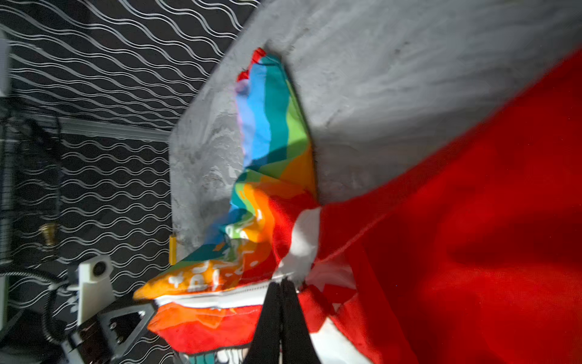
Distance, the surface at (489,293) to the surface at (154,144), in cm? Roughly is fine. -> The distance is about 94 centimeters.
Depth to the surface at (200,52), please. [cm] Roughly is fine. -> 45 centimeters from the camera.
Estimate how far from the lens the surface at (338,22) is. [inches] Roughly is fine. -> 9 inches from the camera.
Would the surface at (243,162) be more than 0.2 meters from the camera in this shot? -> Yes.
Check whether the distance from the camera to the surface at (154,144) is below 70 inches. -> Yes.
